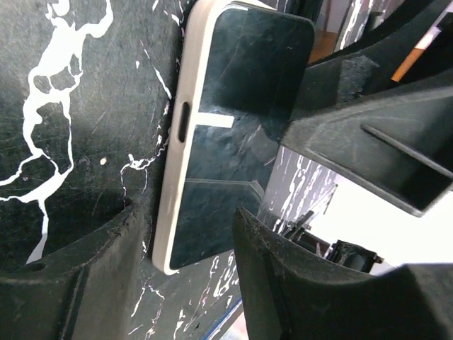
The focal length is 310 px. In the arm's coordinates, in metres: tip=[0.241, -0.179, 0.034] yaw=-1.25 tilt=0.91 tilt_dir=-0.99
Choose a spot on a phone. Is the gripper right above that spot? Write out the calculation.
Phone: pixel (248, 42)
Going straight down, the gripper lands at: (172, 201)
Error right in the image ≈ 0.045 m
Error up in the image ≈ 0.068 m
Image right, in the arm's axes = (cos(yaw), sin(yaw)) = (cos(-1.25), sin(-1.25)) = (0.315, -0.949)
Image up, in the arm's axes = (-sin(yaw), cos(yaw)) = (0.949, 0.315)
Move = error right × image right + error up × image up = 0.045 × (0.315, -0.949) + 0.068 × (0.949, 0.315) = (0.079, -0.021) m
Target = tip + move = (0.241, -0.179) + (0.079, -0.021) = (0.320, -0.200) m
Length of the move = √(0.079² + (-0.021)²) = 0.082 m
Lined up (within 0.02 m)? 0.082 ≥ 0.02, so no
